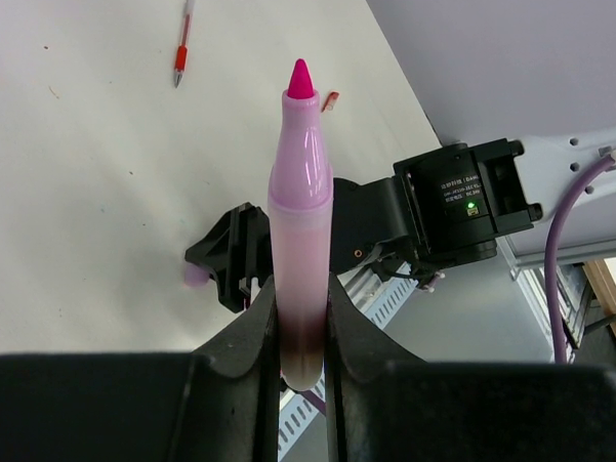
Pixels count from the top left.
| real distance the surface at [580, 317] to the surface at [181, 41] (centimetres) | 109.4 |
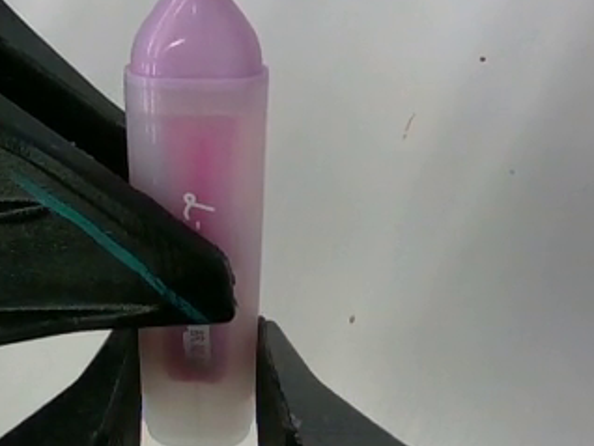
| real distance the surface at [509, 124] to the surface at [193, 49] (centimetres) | 25.7 |
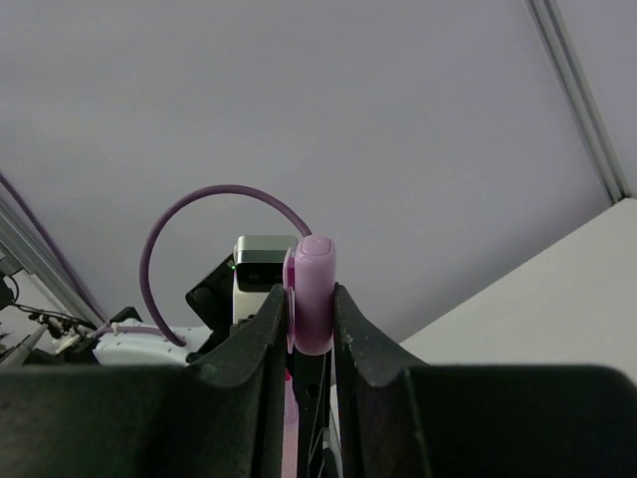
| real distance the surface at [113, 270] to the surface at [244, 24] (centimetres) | 51.0 |
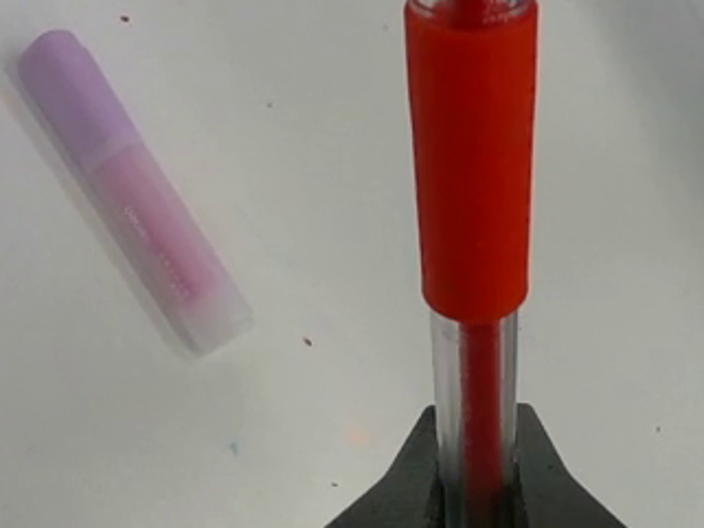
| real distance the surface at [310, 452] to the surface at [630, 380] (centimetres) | 16.7 |
